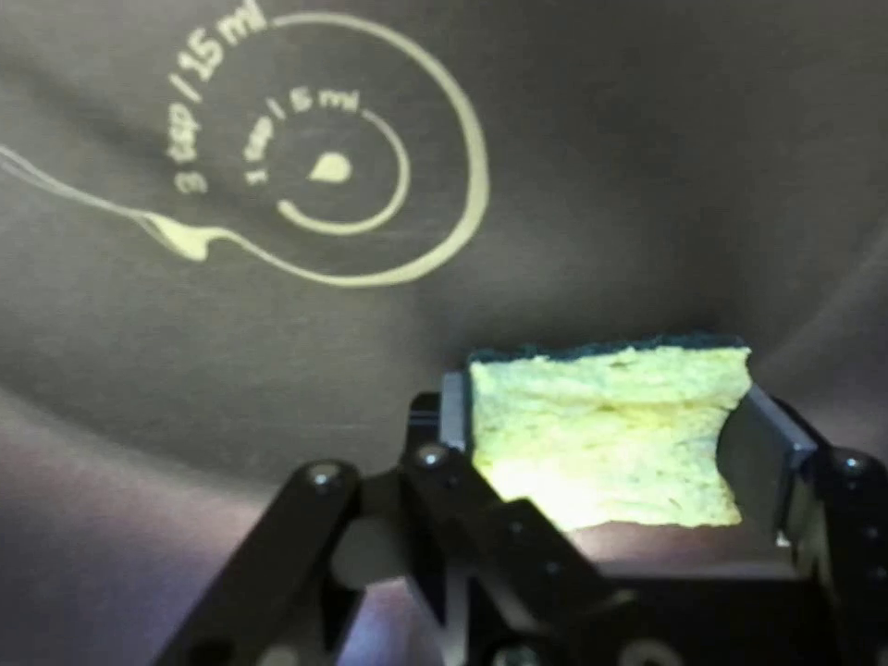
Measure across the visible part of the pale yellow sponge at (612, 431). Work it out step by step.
True size ≈ 4.1 cm
Opposite edges: (609, 352), (616, 521)
Apparent size = √((616 - 609)² + (521 - 352)²) = 169 px
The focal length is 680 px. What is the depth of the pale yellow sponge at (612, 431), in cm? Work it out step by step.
Distance = focal length × true size / apparent size = 680 × 4.1 / 169 = 16.5 cm
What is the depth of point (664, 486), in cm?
16.0
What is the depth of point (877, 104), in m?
0.122
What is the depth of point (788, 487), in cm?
13.2
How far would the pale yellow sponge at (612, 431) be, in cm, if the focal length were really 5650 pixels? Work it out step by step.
Distance = focal length × true size / apparent size = 5650 × 4.1 / 169 = 137.1 cm
